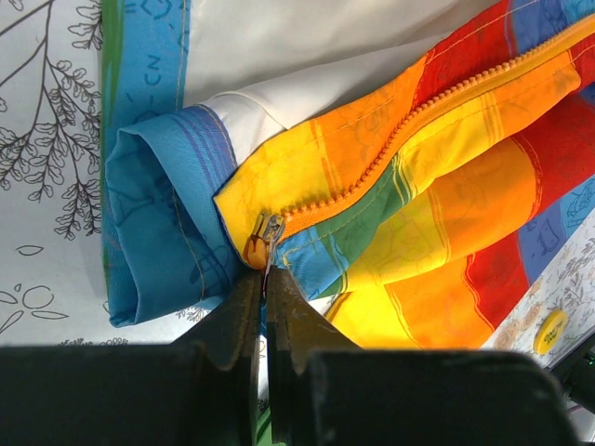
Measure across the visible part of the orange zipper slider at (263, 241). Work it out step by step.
Real size ≈ 2.0 cm
Edge pixels: (252, 267), (275, 215)
Size in pixels = sqrt((275 - 252)^2 + (267 - 215)^2) = 57 px
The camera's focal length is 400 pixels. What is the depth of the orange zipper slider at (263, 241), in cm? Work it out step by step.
Depth = focal length * real size / size in pixels = 400 * 2.0 / 57 = 14.0 cm
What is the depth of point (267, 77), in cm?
13.4
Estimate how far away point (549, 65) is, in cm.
19.0
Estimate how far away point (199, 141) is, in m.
0.12
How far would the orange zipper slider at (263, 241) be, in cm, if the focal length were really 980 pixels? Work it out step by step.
Depth = focal length * real size / size in pixels = 980 * 2.0 / 57 = 34.4 cm
